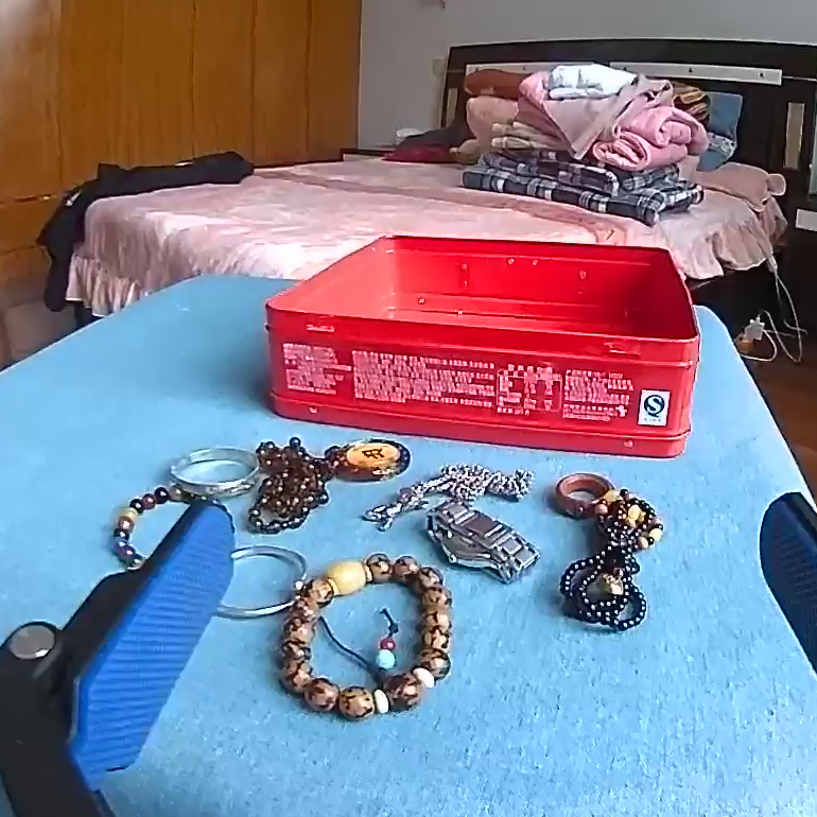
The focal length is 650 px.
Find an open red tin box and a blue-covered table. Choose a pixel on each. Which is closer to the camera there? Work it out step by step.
Open red tin box: pixel (486, 345), depth: about 33.8 cm
Blue-covered table: pixel (552, 759), depth: about 16.2 cm
Compare the depths: 16.2 < 33.8
Closer to the camera: blue-covered table
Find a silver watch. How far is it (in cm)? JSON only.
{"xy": [483, 538], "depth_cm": 25.4}
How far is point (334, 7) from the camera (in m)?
3.663
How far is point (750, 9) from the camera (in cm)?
229.6
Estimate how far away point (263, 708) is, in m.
0.174
